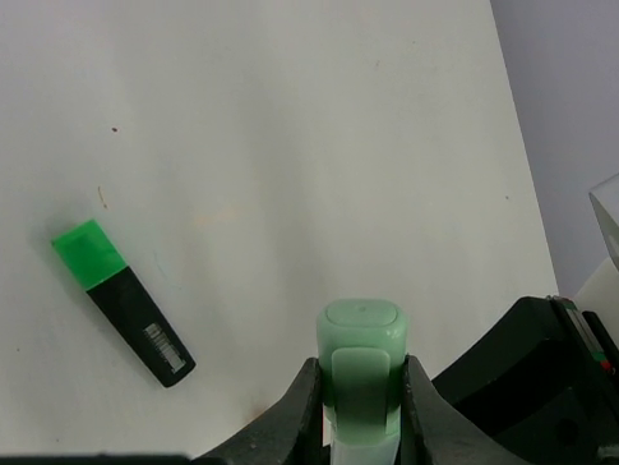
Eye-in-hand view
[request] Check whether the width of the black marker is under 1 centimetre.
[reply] No
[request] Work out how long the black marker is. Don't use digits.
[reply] Ten centimetres
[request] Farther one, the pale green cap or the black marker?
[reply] The black marker
